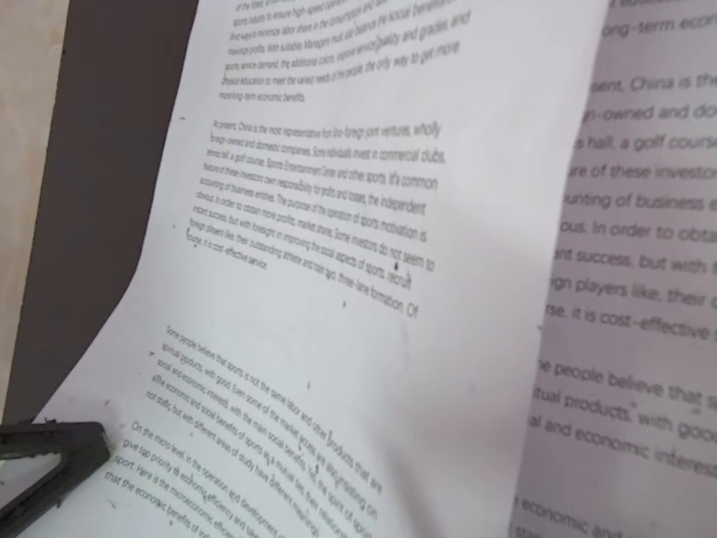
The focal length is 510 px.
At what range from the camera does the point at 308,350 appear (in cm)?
16.3

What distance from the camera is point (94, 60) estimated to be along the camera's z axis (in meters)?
0.30

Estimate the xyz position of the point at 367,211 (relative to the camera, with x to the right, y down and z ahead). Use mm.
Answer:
(4, -15, 148)

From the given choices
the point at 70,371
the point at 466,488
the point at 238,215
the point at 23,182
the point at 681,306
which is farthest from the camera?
the point at 23,182

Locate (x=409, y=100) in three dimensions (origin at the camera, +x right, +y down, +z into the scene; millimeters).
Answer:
(15, -43, 140)

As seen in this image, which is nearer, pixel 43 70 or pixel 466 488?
pixel 466 488

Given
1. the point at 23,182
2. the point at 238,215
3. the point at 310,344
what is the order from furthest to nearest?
the point at 23,182 → the point at 238,215 → the point at 310,344

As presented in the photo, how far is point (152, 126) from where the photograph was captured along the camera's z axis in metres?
0.25

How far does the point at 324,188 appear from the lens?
0.541 ft

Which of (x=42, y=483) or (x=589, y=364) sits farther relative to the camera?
(x=42, y=483)

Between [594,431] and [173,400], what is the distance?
16.3 cm

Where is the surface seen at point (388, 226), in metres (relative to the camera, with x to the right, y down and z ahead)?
(0.009, -0.011, 0.141)

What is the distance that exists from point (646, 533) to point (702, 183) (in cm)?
7.0

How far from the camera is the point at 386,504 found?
13.7cm

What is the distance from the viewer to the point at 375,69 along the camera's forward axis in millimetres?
154

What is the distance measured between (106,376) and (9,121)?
0.22 m

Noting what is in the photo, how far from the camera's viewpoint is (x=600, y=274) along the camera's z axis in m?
0.11

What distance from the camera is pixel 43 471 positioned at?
0.23 metres

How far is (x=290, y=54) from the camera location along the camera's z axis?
190 mm

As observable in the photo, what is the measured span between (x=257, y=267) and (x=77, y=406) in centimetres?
13.8

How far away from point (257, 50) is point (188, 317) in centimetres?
9.9

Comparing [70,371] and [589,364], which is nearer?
[589,364]
